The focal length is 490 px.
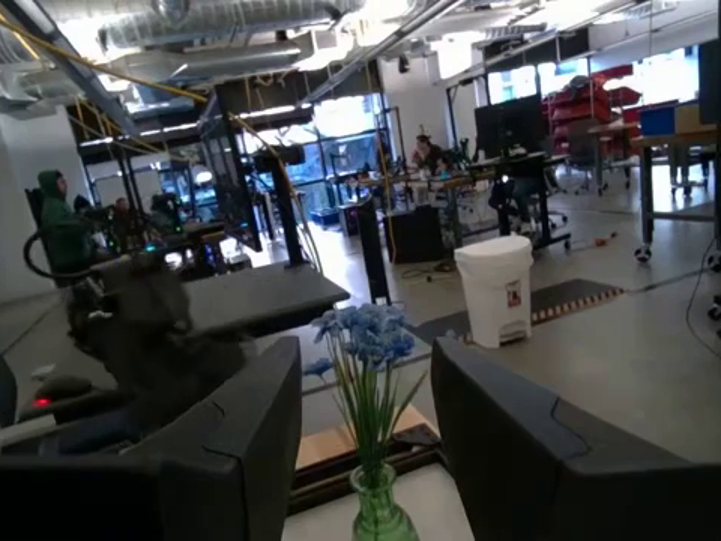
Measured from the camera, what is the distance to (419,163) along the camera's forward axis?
17.638 feet

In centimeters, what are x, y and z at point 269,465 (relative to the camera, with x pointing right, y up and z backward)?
(-1.3, -2.8, -7.0)

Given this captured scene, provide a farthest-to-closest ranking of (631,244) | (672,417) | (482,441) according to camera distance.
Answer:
(631,244)
(672,417)
(482,441)

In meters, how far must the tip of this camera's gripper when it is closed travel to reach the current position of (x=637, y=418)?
2.415

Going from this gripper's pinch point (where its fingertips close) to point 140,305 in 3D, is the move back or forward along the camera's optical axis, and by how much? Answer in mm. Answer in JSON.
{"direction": "forward", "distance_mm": 339}

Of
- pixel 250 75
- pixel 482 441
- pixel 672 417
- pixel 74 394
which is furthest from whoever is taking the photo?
pixel 250 75

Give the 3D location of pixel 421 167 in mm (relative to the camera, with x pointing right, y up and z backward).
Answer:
(646, 1115, -5348)

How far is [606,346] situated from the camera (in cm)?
280.9

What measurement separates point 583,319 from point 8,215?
19.153 ft

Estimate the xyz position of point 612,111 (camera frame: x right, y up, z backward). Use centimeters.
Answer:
(249.9, 158.5, -503.6)

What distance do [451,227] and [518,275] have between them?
2.294 metres

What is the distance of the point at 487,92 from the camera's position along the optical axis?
559.6cm

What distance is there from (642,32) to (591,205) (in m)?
1.760

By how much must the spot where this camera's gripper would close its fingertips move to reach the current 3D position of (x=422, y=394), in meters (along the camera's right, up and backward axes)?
(0.321, -0.635, -2.496)

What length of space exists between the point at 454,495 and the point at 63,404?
849mm

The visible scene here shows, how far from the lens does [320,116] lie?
5581mm

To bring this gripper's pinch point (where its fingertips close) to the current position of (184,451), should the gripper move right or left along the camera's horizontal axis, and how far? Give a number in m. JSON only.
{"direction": "left", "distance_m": 0.024}

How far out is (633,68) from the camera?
507.2 centimetres

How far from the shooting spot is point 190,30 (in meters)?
4.086

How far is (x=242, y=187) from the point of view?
1042mm

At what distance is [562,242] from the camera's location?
16.399 ft

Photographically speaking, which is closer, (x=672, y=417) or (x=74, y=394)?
(x=74, y=394)

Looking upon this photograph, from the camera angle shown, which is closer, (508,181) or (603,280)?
(603,280)

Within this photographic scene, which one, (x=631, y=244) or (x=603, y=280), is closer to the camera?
(x=603, y=280)

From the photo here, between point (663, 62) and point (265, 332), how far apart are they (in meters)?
5.304

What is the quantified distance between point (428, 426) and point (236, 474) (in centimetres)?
79.2

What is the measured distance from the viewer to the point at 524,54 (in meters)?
5.580
